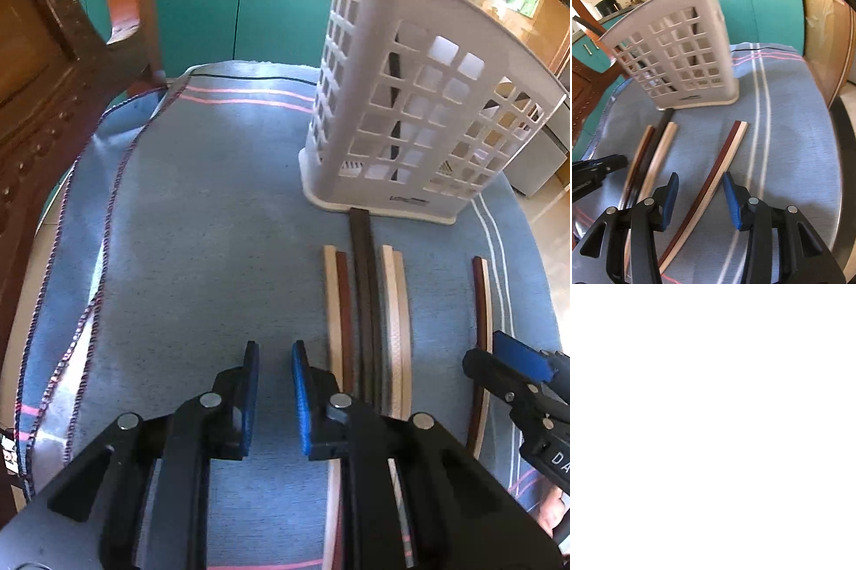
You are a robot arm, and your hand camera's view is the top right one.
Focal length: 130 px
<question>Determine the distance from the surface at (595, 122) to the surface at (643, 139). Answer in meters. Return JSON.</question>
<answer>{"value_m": 0.676}</answer>
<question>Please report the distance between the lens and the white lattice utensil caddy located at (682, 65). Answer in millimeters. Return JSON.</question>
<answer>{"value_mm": 131}</answer>
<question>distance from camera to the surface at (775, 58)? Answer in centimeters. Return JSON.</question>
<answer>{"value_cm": 18.0}</answer>
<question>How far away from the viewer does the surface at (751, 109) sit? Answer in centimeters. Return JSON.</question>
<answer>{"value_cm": 15.3}</answer>
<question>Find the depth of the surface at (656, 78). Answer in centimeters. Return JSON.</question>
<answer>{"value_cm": 14.7}</answer>
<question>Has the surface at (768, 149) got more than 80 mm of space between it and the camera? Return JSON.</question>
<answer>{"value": true}</answer>
